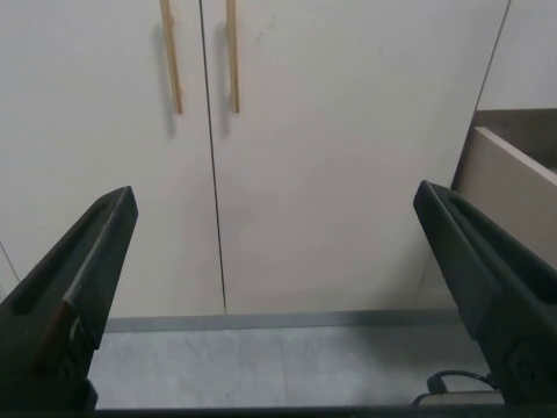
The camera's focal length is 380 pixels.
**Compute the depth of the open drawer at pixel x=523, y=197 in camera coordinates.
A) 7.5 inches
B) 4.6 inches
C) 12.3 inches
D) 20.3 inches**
D) 20.3 inches

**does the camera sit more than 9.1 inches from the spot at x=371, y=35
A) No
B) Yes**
B) Yes

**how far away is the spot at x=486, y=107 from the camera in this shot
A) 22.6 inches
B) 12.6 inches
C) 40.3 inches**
A) 22.6 inches

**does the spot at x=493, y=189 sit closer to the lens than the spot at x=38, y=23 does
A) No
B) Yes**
A) No

